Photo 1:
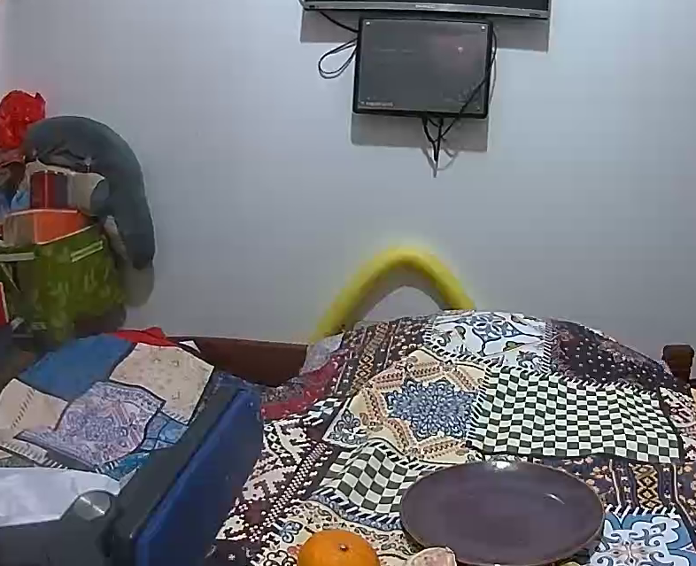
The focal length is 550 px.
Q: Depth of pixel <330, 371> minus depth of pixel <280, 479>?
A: about 0.35 meters
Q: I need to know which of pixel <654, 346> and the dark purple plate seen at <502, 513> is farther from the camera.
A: pixel <654, 346>
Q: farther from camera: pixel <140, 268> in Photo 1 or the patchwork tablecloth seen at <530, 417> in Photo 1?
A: pixel <140, 268> in Photo 1
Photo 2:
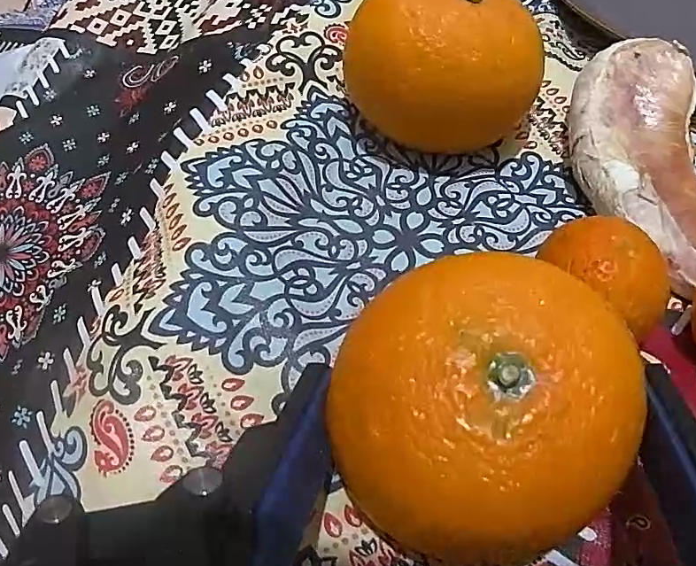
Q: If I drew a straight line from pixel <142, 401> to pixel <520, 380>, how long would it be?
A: about 0.09 meters
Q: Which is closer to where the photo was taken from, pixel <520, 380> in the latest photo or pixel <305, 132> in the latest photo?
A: pixel <520, 380> in the latest photo
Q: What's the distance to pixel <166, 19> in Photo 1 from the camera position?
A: about 1.64 meters
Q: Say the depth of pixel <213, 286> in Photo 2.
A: about 0.14 meters
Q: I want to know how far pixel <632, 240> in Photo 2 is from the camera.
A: about 0.12 meters
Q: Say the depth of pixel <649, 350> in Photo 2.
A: about 0.13 meters
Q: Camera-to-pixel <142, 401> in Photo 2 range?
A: about 0.12 meters
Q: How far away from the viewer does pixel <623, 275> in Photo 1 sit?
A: about 1.63 meters
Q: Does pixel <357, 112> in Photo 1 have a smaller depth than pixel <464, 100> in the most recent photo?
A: nope
